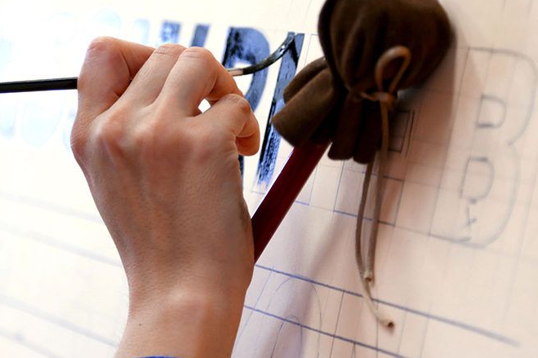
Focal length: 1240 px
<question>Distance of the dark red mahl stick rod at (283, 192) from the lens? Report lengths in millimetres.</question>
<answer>Approx. 640 millimetres.</answer>
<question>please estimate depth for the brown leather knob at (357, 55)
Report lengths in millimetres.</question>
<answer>Approx. 597 millimetres.</answer>
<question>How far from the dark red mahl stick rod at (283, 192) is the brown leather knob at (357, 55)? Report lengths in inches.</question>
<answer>Approx. 3 inches.</answer>
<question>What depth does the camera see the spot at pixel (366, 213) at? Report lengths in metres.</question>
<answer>Approx. 0.63 metres.</answer>
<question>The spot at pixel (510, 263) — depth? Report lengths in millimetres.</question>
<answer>Approx. 586 millimetres.</answer>
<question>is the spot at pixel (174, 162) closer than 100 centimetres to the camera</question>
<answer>Yes.</answer>
